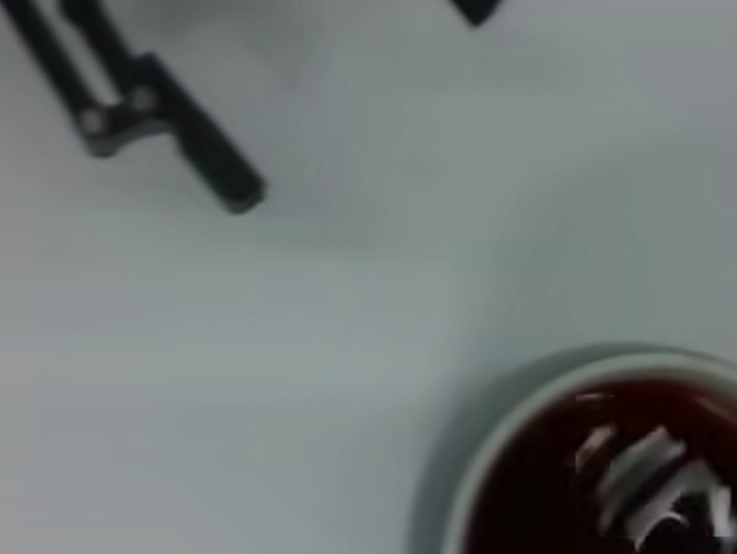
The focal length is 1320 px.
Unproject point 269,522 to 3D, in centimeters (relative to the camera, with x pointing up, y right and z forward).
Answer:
(-5.8, -2.4, 31.6)

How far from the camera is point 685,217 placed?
1.059 feet

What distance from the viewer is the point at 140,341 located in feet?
1.061

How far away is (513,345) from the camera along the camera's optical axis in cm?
32.0

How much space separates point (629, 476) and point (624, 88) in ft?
0.323

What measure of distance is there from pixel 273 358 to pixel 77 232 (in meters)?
0.057

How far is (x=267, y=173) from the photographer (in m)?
0.328

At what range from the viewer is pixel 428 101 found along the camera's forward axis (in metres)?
0.329

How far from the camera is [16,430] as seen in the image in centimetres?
32.1

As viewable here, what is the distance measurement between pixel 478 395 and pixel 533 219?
0.046 m

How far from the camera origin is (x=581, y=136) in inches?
12.87

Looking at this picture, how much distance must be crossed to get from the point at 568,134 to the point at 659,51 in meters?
0.032

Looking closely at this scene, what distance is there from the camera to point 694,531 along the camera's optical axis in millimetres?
293

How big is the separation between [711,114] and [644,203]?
0.029 m

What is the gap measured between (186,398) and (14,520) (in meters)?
0.049

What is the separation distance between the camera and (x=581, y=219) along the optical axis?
1.062ft

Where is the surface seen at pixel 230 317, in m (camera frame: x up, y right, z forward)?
(-0.010, -0.034, 0.323)

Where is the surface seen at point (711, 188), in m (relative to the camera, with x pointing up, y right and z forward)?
(0.022, 0.085, 0.324)
